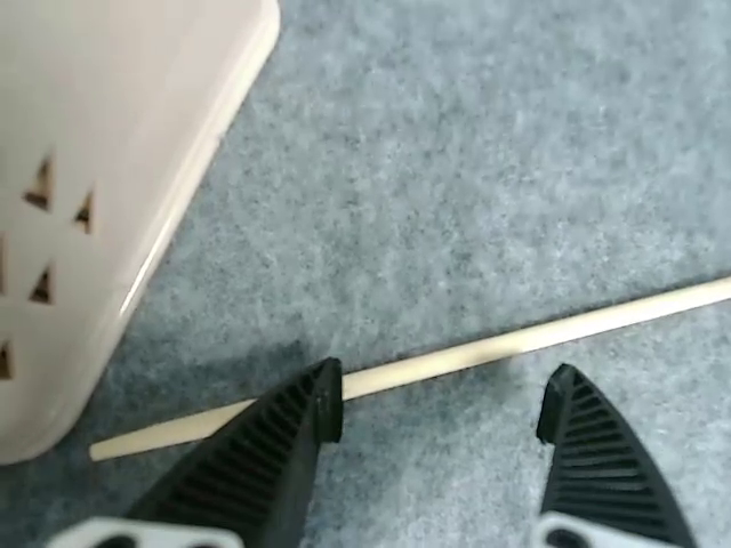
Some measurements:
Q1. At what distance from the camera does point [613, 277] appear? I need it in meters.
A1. 0.139 meters

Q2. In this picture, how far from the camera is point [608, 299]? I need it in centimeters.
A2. 13.8 centimeters

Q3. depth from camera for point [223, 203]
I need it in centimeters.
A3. 13.2 centimeters

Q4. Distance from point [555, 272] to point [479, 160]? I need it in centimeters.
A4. 3.7 centimeters

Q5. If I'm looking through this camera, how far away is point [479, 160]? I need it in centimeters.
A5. 14.1 centimeters

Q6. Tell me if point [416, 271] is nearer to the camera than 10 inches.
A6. yes

